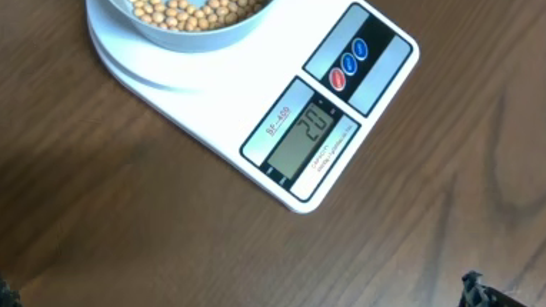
the point at [368, 117] observed depth: 12.6 inches.
the point at [455, 190] to the point at [282, 124] dist: 5.1 inches.
the point at [416, 159] camera depth: 13.0 inches.
